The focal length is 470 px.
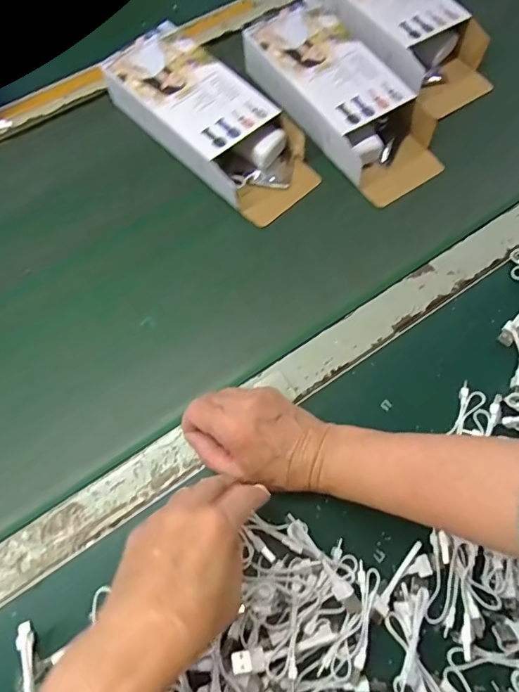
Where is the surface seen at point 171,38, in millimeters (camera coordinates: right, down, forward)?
(-98, -344, 525)

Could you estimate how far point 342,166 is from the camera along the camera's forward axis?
1.648 ft

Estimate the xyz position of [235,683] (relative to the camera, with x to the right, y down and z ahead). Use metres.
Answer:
(-0.015, 0.221, 0.306)

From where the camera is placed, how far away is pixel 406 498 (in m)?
0.299

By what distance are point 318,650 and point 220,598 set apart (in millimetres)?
126

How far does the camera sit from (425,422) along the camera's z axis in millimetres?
405

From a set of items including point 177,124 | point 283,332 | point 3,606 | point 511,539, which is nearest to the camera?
point 511,539

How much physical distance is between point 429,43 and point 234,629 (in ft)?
2.056

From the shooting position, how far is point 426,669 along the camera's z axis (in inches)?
13.05

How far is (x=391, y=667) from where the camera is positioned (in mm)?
342

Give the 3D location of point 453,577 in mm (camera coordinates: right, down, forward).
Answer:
(145, 173, 352)

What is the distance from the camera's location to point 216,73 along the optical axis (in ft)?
1.660

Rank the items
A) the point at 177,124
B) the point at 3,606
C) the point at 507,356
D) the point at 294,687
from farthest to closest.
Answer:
the point at 177,124 > the point at 507,356 > the point at 3,606 > the point at 294,687

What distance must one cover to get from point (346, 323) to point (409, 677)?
27.7 cm

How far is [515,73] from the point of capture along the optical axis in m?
0.717

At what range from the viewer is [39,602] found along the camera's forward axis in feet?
1.173

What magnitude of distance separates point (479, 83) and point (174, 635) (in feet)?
2.148

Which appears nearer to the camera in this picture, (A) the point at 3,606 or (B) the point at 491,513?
(B) the point at 491,513

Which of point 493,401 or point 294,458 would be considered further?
point 493,401

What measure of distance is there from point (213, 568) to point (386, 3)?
0.606 m

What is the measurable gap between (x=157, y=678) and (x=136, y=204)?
1.529 feet

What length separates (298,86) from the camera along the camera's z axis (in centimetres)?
49.6

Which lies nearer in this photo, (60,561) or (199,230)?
(60,561)
